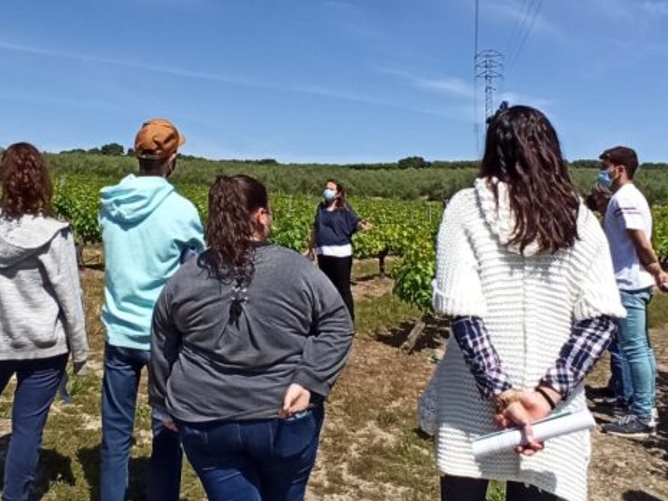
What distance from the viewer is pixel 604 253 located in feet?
7.34

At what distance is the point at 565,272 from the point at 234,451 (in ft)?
4.15

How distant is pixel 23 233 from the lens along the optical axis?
2.99m

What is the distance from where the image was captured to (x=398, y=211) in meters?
22.4

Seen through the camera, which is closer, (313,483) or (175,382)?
(175,382)

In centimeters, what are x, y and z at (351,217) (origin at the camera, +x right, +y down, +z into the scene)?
(18, -44, 838)

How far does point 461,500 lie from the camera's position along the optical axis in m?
2.44

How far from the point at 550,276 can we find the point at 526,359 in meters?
0.27

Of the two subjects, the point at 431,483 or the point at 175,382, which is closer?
the point at 175,382

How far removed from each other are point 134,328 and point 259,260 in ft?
3.07

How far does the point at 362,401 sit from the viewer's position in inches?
247

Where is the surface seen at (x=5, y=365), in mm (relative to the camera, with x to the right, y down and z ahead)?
(-1613, 554, 3235)

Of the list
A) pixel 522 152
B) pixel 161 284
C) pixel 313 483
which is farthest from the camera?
pixel 313 483

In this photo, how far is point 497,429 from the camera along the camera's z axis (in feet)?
7.37

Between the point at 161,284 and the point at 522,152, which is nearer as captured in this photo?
the point at 522,152

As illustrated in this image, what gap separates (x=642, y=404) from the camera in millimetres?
5644

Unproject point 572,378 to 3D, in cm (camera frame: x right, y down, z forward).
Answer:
(70, 37, 214)

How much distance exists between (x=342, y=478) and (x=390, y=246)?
10.4m

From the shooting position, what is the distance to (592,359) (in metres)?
2.17

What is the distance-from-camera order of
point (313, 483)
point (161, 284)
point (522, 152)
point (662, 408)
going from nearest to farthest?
1. point (522, 152)
2. point (161, 284)
3. point (313, 483)
4. point (662, 408)

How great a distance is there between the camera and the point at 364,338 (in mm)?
8910

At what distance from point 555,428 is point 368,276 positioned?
45.3 ft

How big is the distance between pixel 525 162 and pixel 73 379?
480 centimetres
